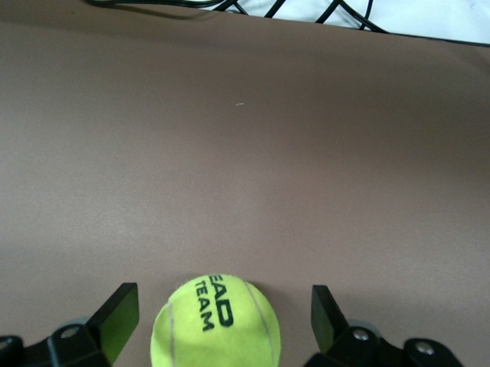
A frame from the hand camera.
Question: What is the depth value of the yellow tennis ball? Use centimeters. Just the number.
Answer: 13.7

